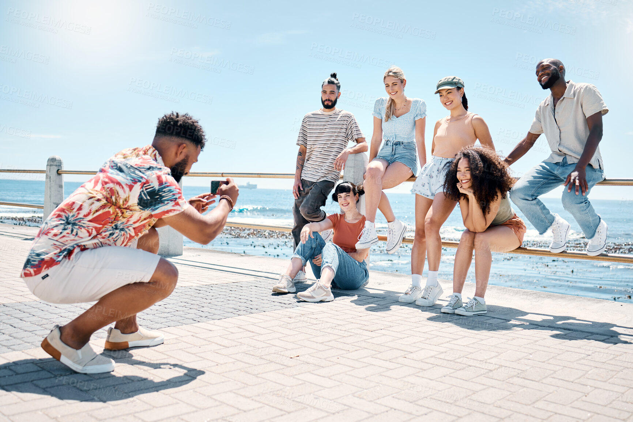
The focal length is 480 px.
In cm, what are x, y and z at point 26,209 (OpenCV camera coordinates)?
(-2373, -9, 3891)

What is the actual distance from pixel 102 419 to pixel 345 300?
263 centimetres

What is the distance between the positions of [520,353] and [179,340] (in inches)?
81.2

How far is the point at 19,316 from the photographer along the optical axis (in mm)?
3361

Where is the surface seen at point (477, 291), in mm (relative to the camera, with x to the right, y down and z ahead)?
(1285, 638, 3787)

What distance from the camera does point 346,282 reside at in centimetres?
462

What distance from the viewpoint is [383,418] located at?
6.20ft

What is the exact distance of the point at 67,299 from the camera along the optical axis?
233 cm

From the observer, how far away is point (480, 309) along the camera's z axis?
3.76m

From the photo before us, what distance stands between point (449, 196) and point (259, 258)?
3.58 m

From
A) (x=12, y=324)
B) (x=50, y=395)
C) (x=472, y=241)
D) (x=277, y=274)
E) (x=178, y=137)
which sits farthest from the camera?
(x=277, y=274)

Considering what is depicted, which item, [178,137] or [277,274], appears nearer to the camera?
[178,137]

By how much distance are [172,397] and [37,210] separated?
4173cm

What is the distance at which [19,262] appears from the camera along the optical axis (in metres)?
5.73

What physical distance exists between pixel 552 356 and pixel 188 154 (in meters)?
2.40

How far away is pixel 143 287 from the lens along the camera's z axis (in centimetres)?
245

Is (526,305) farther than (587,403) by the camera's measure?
Yes

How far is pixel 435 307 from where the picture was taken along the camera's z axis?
406 centimetres

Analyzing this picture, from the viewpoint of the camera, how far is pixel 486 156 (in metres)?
3.67

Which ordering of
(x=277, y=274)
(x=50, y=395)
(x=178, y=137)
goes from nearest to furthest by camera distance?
(x=50, y=395) < (x=178, y=137) < (x=277, y=274)

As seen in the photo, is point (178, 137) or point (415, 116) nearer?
point (178, 137)

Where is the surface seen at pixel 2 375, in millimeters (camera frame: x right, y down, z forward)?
(-1501, 784, 2270)

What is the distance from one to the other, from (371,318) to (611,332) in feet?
5.49
